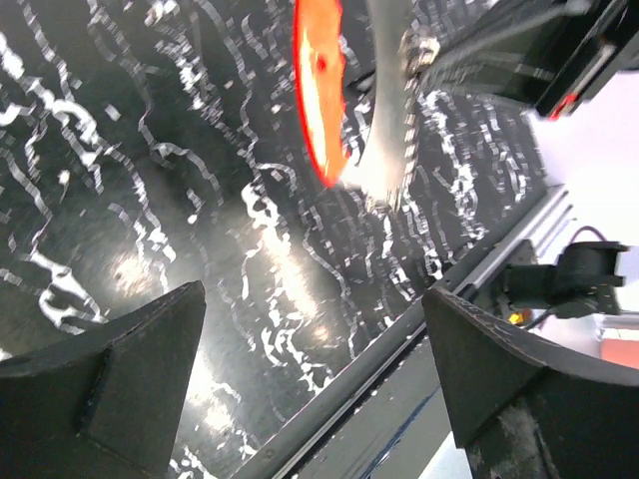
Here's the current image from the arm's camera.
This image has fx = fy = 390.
[INFO] closer: the point at (250, 360) or the point at (326, 160): The point at (326, 160).
[INFO] depth reading for the point at (329, 108): 19.9 cm.
[INFO] the point at (250, 61)/the point at (135, 31) farther from lens: The point at (250, 61).
[INFO] the point at (44, 265) z distance from camera: 24.9 cm.
[INFO] depth at the point at (15, 125): 24.8 cm.
